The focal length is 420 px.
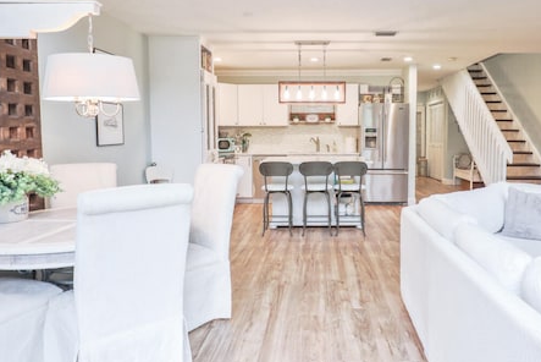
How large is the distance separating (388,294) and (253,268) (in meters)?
1.32

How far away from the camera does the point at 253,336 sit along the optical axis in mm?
2708

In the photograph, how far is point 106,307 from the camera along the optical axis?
1.88m

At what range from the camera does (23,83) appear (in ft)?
10.2

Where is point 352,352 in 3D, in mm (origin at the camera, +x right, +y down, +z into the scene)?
(486, 1002, 2447)

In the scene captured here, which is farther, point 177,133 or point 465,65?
point 465,65

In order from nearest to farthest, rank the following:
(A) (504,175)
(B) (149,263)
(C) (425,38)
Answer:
(B) (149,263)
(C) (425,38)
(A) (504,175)

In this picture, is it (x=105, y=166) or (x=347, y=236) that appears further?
(x=347, y=236)

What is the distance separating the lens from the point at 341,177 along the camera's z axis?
558 cm

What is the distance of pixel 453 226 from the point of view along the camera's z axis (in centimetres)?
209

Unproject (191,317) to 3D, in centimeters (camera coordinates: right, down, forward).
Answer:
(-49, 86, 276)

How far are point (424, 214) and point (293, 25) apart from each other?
2881mm

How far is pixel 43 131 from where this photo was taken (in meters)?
3.42

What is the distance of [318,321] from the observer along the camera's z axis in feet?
9.41

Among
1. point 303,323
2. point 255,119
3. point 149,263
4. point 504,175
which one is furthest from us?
point 255,119

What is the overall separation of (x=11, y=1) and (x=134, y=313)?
6.40 feet

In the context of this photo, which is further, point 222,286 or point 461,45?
point 461,45

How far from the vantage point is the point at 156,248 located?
6.33 feet

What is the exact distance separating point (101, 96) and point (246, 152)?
5559 millimetres

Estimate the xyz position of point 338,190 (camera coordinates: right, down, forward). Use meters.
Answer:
(0.85, 0.11, 5.06)

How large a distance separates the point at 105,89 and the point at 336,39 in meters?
3.58

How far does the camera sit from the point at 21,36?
102 inches

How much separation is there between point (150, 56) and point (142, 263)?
4.20 metres
